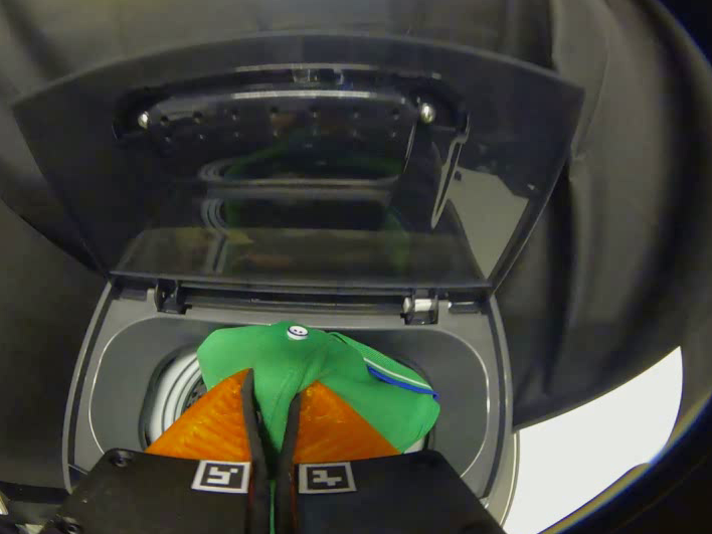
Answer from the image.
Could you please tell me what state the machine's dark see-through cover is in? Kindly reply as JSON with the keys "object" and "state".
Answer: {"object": "cover", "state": "open"}
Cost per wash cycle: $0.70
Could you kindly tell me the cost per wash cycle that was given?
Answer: $0.70 per wash cycle
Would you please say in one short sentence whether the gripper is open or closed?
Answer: The gripper is closed, with its fingers pinched together on some fabric.
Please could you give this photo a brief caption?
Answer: Gripper holding green fabric over a top-loading machine
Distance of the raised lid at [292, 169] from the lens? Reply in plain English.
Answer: Looks like 18.4 cm.
